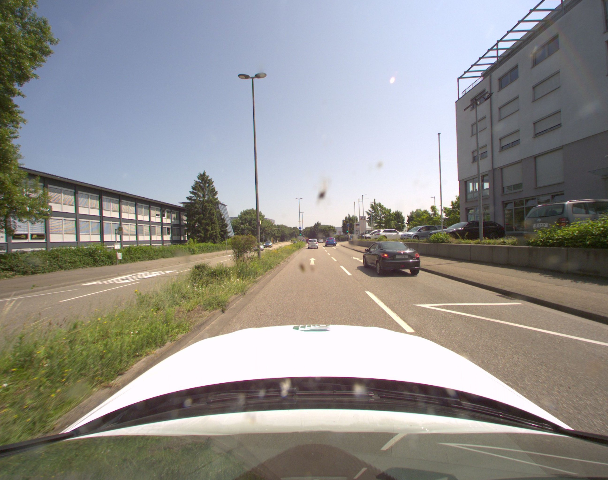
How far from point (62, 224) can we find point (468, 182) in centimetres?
4809

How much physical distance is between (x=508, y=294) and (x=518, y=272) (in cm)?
298

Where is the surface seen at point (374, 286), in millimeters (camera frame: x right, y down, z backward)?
(2097, 1492, -7254)

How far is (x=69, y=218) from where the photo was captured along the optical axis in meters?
27.8

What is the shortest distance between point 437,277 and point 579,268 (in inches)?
150

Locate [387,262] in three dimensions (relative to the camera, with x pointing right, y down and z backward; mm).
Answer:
(2991, 874, -8582)

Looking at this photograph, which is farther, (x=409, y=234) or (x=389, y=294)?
(x=409, y=234)

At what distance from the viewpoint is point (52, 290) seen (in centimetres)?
917

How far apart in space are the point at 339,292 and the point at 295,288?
1481mm

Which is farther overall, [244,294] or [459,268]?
[459,268]

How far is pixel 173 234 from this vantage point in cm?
4908

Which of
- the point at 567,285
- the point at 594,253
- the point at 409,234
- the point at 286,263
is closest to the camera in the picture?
the point at 567,285

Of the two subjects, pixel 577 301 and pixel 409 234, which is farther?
pixel 409 234

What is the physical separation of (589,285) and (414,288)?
4.25 metres

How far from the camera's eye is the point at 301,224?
49.0 metres

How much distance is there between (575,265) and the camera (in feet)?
23.0

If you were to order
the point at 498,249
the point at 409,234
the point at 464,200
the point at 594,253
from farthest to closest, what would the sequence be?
the point at 464,200 > the point at 409,234 > the point at 498,249 > the point at 594,253

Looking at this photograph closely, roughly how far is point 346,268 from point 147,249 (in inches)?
835

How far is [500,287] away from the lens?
6.32 meters

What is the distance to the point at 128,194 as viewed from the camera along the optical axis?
36168mm

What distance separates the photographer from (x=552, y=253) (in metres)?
7.69

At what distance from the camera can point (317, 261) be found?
15.2 metres

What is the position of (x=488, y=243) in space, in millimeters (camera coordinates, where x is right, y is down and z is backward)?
(8661, 242, -10935)
